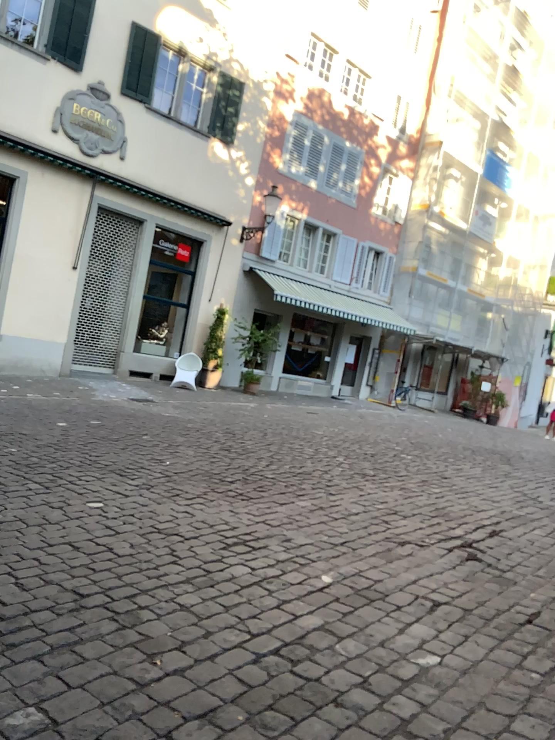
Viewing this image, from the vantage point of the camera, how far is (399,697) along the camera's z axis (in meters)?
2.26

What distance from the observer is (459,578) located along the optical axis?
362 cm

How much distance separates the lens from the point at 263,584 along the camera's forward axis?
3221 mm

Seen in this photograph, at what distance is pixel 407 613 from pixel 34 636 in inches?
68.1

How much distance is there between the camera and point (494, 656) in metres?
2.64

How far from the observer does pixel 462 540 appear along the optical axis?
446 cm

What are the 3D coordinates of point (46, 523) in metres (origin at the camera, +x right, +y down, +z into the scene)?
(-1.46, 1.02, 3.86)

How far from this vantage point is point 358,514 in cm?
487

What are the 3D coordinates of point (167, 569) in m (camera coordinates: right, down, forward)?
(-0.59, 1.12, 3.29)

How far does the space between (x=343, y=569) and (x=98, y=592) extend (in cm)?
142

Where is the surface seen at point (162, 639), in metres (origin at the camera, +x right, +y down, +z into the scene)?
(-0.47, 1.14, 2.51)

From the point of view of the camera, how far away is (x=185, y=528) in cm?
404

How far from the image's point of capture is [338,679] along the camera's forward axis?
2.33 meters

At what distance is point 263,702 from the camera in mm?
2141
